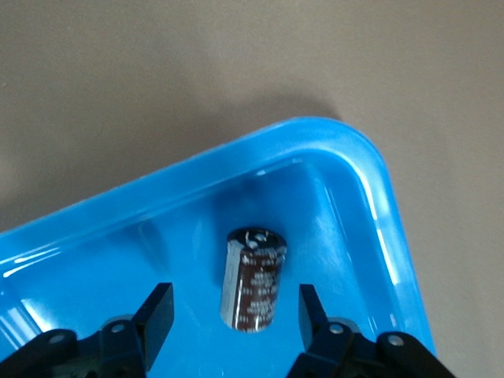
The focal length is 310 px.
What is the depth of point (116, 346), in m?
0.10
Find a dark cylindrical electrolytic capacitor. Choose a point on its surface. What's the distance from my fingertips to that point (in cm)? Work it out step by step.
Where the fingertips would meet: pixel (235, 307), depth ≈ 16.4 cm
Dark cylindrical electrolytic capacitor: pixel (254, 279), depth ≈ 14.4 cm
Ahead = object depth − fingertip depth = 14.4 − 16.4 = -2.0 cm
Right of the fingertips ≈ 1.0 cm
Down from the fingertips ≈ -2.1 cm
Distance = √(ahead² + right² + down²) = √((-2.0)² + 1.0² + (-2.1)²) = 3.1 cm
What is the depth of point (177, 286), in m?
0.18
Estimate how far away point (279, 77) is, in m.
0.15
